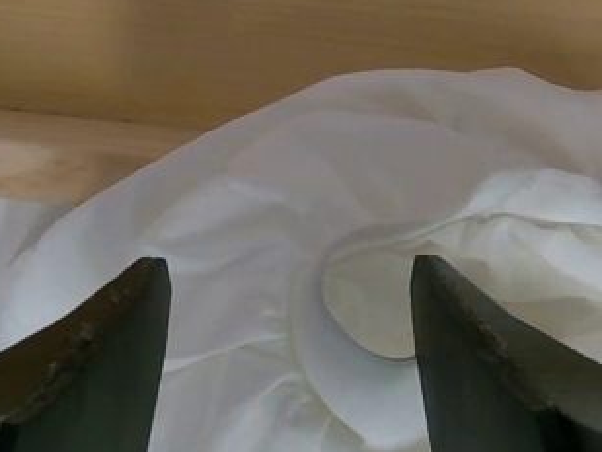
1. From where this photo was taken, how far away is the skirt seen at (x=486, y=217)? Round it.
18 cm
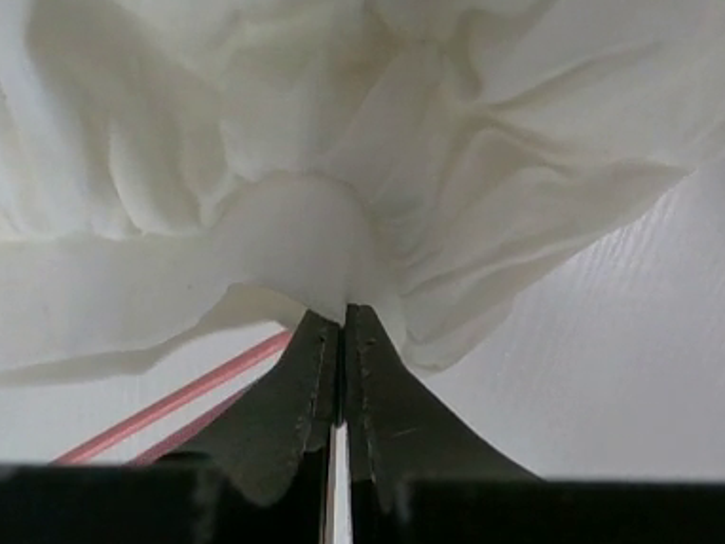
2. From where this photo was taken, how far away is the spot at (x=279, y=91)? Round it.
18 cm
